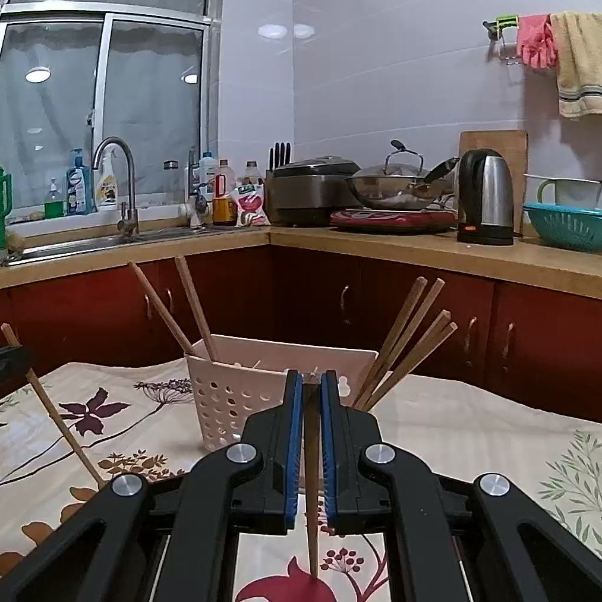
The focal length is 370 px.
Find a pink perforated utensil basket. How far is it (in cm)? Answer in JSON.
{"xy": [243, 384], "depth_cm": 32.4}
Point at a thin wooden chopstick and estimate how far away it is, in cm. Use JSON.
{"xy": [415, 293], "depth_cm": 24.4}
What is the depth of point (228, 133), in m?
1.565
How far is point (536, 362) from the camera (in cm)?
59.0
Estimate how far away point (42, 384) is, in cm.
52.3
